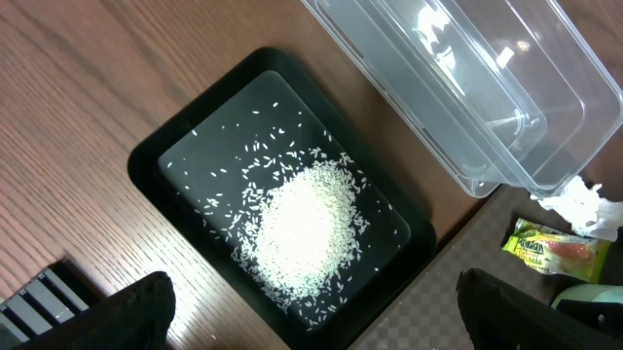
How deep is the shallow black tray at [198, 142] relative to the fingertips, in the gripper's pointing direction? No need to be exact. Answer in a sentence.
Looking down the gripper's axis, the fingertips are behind the shallow black tray at [198, 142] by 24 centimeters.
gripper to the shallow black tray at [198, 142]: go left or go right? Answer in a sentence.
In the photo, the shallow black tray at [198, 142] is found to the left of the gripper.
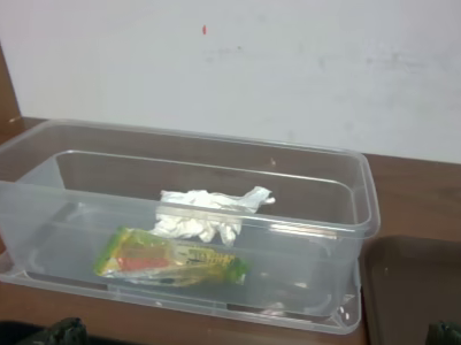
How deep is the snack wrapper at [145, 259] relative to the fingertips, in the gripper's pointing direction? No need to be exact. Answer in a sentence.
Looking down the gripper's axis, the fingertips are behind the snack wrapper at [145, 259] by 18 centimeters.
gripper to the snack wrapper at [145, 259]: go left or go right? Answer in a sentence.
In the photo, the snack wrapper at [145, 259] is found to the left of the gripper.
